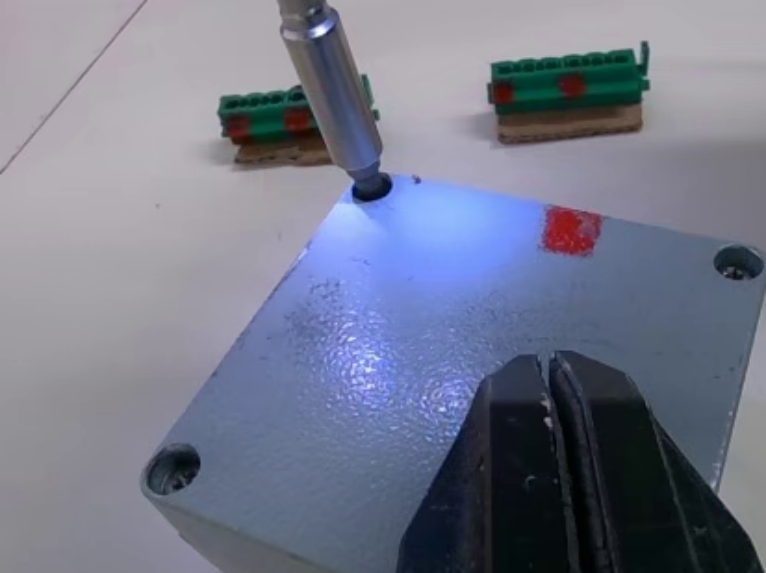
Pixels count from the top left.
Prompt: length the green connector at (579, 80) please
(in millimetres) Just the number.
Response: 47

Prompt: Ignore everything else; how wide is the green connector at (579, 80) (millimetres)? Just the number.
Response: 16

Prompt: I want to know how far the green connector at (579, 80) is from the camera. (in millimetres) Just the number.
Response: 217

